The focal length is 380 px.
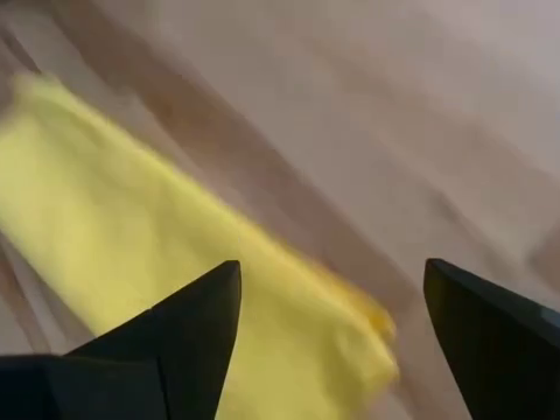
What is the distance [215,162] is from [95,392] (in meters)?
0.197

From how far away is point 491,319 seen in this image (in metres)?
0.072

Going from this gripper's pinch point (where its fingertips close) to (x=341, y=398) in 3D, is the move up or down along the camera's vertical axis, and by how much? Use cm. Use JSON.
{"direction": "down", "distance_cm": 6.9}

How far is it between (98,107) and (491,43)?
0.260m

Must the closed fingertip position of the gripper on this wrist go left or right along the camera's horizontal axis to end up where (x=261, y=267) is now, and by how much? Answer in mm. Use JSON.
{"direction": "left", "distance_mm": 25}

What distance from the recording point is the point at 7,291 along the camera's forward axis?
0.243 meters

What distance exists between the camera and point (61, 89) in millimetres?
289

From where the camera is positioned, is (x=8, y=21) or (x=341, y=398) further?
(x=8, y=21)

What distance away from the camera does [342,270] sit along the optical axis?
0.636 ft

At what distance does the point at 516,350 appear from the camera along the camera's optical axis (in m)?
0.065

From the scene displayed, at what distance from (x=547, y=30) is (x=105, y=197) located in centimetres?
28.3

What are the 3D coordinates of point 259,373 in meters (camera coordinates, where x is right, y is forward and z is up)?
(-0.010, 0.188, -0.081)

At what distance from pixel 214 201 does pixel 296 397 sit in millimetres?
115

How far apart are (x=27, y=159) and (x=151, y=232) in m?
0.122

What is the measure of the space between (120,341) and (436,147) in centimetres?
18.7

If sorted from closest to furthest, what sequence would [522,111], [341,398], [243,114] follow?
[341,398], [522,111], [243,114]

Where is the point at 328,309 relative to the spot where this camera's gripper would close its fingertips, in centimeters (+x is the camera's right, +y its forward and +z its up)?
(0.9, 8.0, -3.1)

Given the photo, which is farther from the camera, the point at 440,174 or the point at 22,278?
the point at 22,278

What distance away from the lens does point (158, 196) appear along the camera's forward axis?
0.237 metres

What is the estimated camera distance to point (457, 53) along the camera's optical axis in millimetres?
216

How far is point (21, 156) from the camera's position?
277 mm

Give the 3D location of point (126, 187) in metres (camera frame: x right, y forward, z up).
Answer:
(-0.097, 0.245, 0.014)

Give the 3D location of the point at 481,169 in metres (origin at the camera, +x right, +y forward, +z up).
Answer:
(0.105, 0.192, 0.021)

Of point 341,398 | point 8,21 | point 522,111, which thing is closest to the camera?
point 341,398

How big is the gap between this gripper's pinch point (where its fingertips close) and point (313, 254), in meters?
0.092

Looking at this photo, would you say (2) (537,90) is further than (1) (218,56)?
No

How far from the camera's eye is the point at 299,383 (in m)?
0.182
